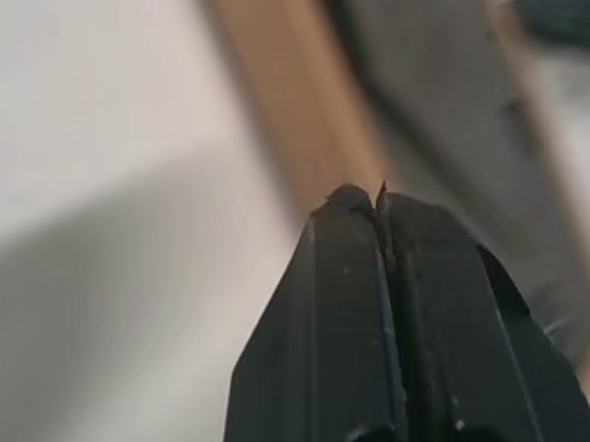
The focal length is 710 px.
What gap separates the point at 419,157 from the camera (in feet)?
0.580

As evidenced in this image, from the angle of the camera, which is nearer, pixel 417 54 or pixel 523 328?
pixel 523 328

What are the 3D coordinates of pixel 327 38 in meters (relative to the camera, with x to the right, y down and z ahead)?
(0.007, -0.041, 0.153)

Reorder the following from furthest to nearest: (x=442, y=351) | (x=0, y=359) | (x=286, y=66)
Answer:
(x=286, y=66)
(x=0, y=359)
(x=442, y=351)

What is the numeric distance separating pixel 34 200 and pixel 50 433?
1.51 inches

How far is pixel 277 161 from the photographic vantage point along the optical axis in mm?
165

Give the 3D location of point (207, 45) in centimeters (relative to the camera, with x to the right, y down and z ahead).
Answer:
(-2.0, -4.1, 16.2)

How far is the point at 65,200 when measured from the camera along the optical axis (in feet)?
0.416

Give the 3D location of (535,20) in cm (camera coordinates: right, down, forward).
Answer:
(9.3, -7.7, 26.3)

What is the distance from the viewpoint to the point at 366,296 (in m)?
0.070

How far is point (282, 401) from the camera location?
0.208 ft

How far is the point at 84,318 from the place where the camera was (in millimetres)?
125

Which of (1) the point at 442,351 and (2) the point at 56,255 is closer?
(1) the point at 442,351

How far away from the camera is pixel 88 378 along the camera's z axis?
0.123 m

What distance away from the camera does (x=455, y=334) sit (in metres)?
0.066

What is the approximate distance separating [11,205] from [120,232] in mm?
22

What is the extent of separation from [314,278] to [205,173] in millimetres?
88

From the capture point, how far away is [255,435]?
0.062 meters

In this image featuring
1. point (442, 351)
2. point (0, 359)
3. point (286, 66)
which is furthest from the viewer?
point (286, 66)

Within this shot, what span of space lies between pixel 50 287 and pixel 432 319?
7.7 centimetres

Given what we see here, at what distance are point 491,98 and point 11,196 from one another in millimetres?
148

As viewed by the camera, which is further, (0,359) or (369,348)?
(0,359)
